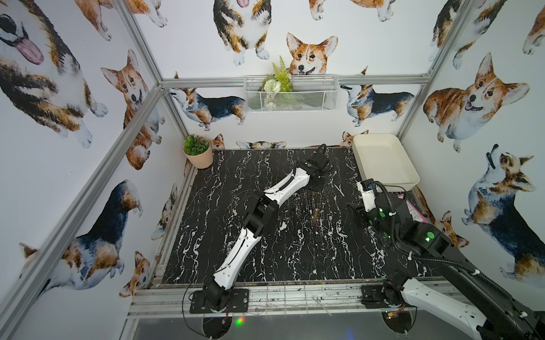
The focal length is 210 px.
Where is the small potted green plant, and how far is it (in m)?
(198, 150), 1.052 m
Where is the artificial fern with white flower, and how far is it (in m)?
(279, 81), 0.834 m
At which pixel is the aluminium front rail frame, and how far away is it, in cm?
(313, 299), 76.2 cm
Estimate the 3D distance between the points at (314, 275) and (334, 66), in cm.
86.6
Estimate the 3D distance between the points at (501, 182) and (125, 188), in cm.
123.0
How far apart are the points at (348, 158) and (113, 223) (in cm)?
107.1
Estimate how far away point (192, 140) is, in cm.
105.2
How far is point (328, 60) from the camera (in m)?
0.90
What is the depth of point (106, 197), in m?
0.66
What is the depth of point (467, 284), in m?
0.44
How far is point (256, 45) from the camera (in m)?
0.85
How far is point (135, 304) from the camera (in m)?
0.76
